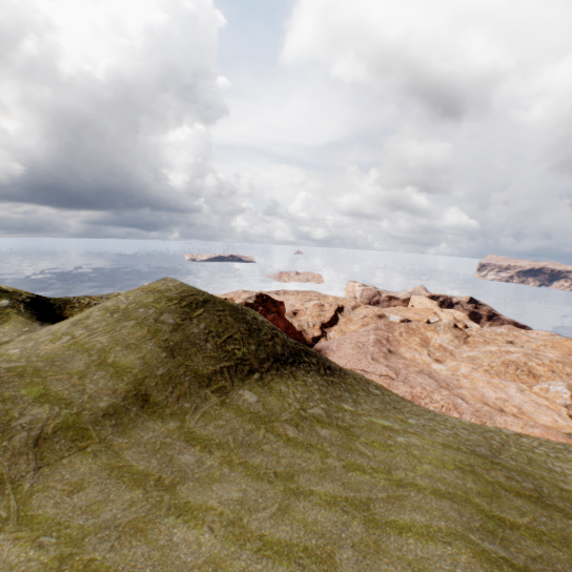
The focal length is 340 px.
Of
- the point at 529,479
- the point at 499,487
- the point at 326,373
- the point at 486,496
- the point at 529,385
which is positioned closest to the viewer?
the point at 486,496

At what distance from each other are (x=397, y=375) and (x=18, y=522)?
32093 mm

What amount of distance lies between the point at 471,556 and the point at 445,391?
2376cm

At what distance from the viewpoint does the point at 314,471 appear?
13.8 meters

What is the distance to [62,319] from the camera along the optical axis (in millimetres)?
37404

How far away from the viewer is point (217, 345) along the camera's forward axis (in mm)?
21796

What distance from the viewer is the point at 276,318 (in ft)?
153

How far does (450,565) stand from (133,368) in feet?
51.5

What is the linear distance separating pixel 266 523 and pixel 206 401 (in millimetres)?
8157

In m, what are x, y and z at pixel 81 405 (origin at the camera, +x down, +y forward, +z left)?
(5.33, 15.76, 9.02)

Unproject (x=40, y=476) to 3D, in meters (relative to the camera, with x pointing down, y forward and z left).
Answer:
(6.50, 12.24, 8.29)

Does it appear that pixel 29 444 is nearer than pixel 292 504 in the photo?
No

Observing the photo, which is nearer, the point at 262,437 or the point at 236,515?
the point at 236,515

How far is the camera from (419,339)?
170 ft

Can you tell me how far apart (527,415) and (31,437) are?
35.8 m

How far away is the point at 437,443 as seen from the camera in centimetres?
1827

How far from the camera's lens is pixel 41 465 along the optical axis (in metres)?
12.8

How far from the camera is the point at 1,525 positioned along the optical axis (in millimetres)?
10177

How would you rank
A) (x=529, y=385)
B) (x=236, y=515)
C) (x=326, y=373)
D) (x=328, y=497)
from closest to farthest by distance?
(x=236, y=515) < (x=328, y=497) < (x=326, y=373) < (x=529, y=385)

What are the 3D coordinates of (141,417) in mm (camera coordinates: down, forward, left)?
(6047, 16047, 6530)

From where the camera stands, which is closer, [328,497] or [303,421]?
[328,497]

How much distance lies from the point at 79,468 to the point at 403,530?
1122 centimetres

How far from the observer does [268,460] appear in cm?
1441
